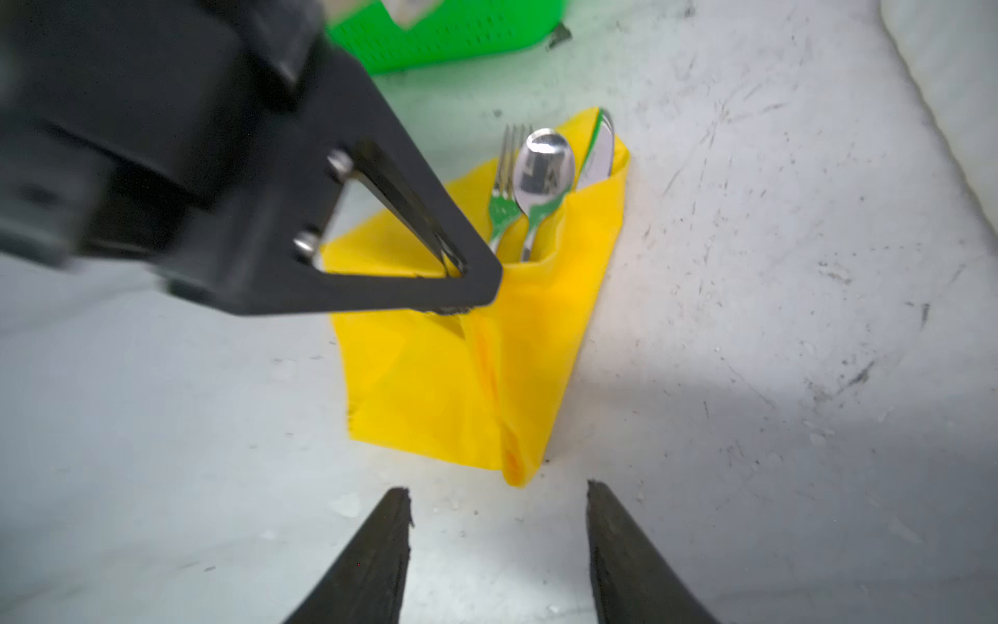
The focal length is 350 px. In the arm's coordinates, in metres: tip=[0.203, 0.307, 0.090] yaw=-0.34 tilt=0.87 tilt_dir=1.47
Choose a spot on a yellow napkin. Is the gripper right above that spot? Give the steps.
Yellow napkin: at (438, 408)
Going straight down, the gripper lands at: (530, 480)
Offset right in the image ≈ -0.045 m
Offset up in the image ≈ 0.031 m
Image right, in the arm's axes = (cos(yaw), sin(yaw)) = (cos(-0.34), sin(-0.34)) = (0.943, -0.333)
Image up, in the arm's axes = (-sin(yaw), cos(yaw)) = (0.333, 0.943)
Move = offset right × image right + offset up × image up = -0.045 × (0.943, -0.333) + 0.031 × (0.333, 0.943) = (-0.032, 0.044) m
Goal = tip + move = (0.203, 0.307) + (-0.032, 0.044) = (0.171, 0.351) m
Length of the move = √((-0.032)² + 0.044²) = 0.054 m
Lined up (within 0.02 m)? 0.054 ≥ 0.02, so no
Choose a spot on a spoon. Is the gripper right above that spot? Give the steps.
Spoon: at (546, 161)
Going straight down, the gripper lands at: (530, 480)
Offset right in the image ≈ 0.018 m
Offset up in the image ≈ 0.150 m
Image right, in the arm's axes = (cos(yaw), sin(yaw)) = (cos(-0.34), sin(-0.34)) = (0.943, -0.333)
Image up, in the arm's axes = (-sin(yaw), cos(yaw)) = (0.333, 0.943)
Move = offset right × image right + offset up × image up = 0.018 × (0.943, -0.333) + 0.150 × (0.333, 0.943) = (0.067, 0.135) m
Goal = tip + move = (0.203, 0.307) + (0.067, 0.135) = (0.270, 0.442) m
Length of the move = √(0.067² + 0.135²) = 0.151 m
Lined up (within 0.02 m)? 0.151 ≥ 0.02, so no
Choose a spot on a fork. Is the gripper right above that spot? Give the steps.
Fork: at (504, 211)
Going straight down, the gripper lands at: (530, 480)
Offset right in the image ≈ -0.010 m
Offset up in the image ≈ 0.136 m
Image right, in the arm's axes = (cos(yaw), sin(yaw)) = (cos(-0.34), sin(-0.34)) = (0.943, -0.333)
Image up, in the arm's axes = (-sin(yaw), cos(yaw)) = (0.333, 0.943)
Move = offset right × image right + offset up × image up = -0.010 × (0.943, -0.333) + 0.136 × (0.333, 0.943) = (0.036, 0.132) m
Goal = tip + move = (0.203, 0.307) + (0.036, 0.132) = (0.239, 0.439) m
Length of the move = √(0.036² + 0.132²) = 0.137 m
Lined up (within 0.02 m)? 0.137 ≥ 0.02, so no
